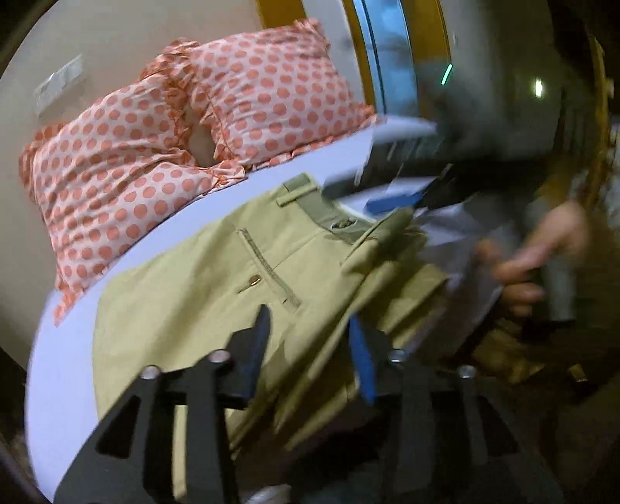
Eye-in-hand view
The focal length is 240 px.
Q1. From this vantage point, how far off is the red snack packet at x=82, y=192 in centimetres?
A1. red snack packet not visible

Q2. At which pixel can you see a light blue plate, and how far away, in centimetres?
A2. no light blue plate in view

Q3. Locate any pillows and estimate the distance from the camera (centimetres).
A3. x=154, y=128, 40.2 centimetres

